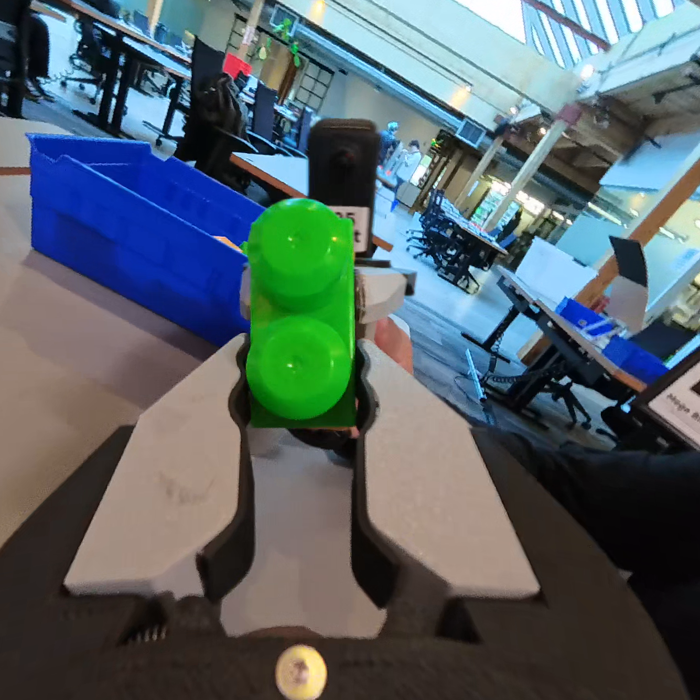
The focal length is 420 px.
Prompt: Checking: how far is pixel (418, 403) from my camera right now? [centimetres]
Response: 10.2 cm

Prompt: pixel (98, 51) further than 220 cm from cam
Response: yes

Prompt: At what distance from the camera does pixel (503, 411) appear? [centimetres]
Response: 312.3 cm

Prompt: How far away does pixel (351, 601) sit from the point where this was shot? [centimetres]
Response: 25.7 cm

